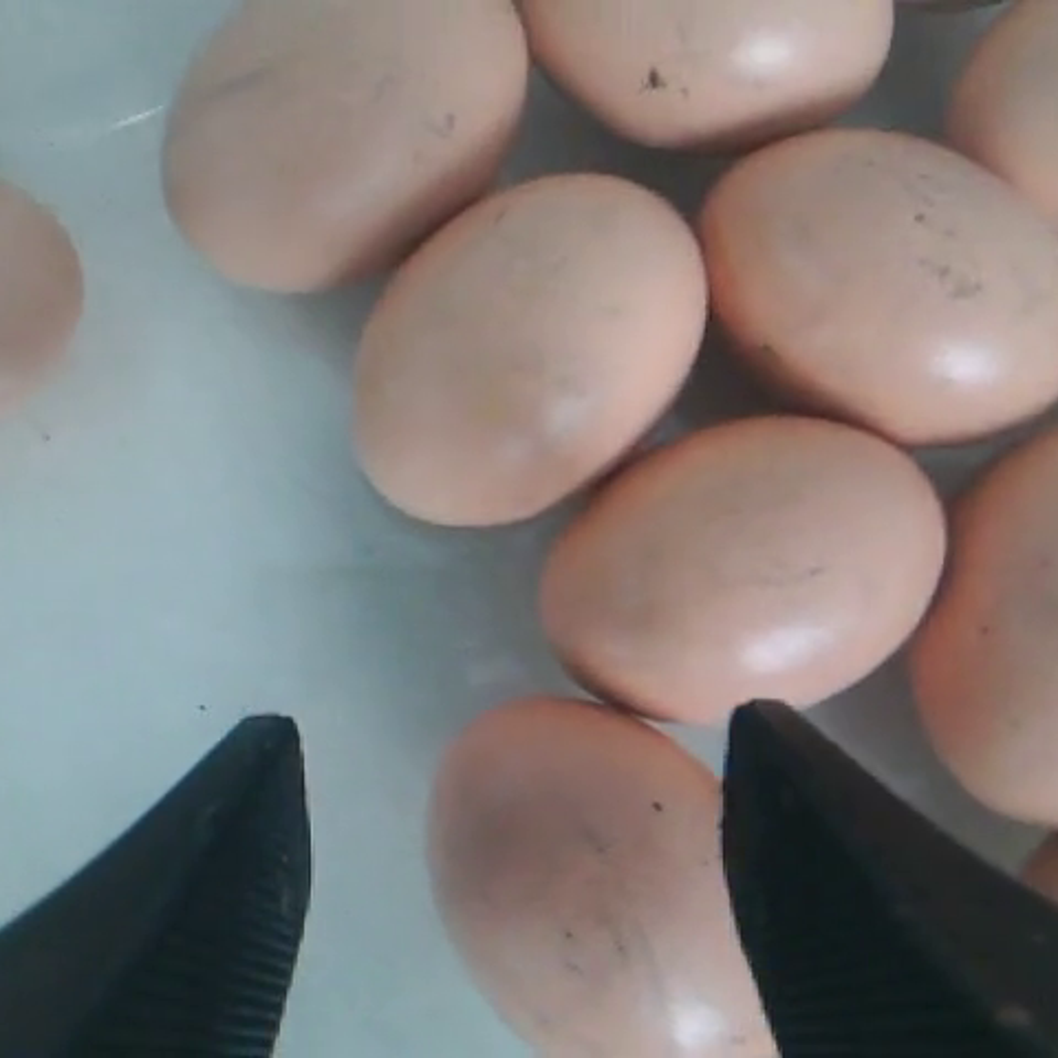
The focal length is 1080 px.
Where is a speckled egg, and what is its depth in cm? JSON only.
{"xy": [891, 281], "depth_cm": 14.5}
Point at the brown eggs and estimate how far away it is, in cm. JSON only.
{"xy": [589, 893], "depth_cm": 13.2}
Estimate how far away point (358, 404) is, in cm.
15.0
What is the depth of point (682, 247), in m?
0.15
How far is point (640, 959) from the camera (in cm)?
13.0
